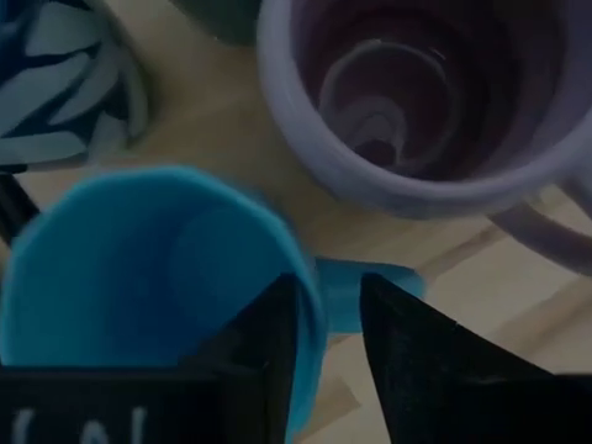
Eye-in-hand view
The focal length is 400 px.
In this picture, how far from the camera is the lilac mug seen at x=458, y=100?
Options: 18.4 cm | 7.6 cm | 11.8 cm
18.4 cm
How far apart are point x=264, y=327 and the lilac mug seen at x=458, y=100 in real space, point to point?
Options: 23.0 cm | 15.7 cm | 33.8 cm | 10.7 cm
15.7 cm
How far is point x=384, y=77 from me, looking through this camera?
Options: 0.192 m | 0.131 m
0.192 m
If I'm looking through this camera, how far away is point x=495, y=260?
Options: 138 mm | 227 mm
227 mm
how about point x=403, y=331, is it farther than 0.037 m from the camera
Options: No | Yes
Yes
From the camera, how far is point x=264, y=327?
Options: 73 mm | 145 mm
73 mm
